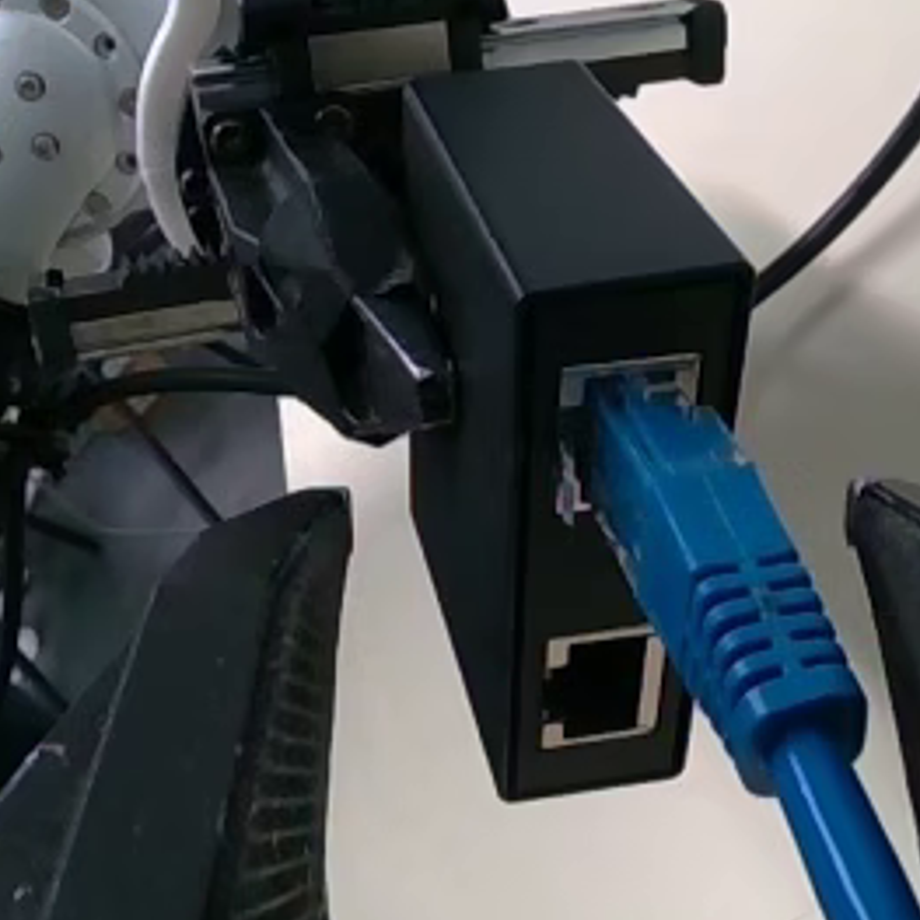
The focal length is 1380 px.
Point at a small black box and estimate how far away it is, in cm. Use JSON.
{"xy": [568, 250], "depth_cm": 11.9}
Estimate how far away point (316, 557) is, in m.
0.10
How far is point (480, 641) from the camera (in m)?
0.14
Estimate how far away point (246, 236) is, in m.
0.16
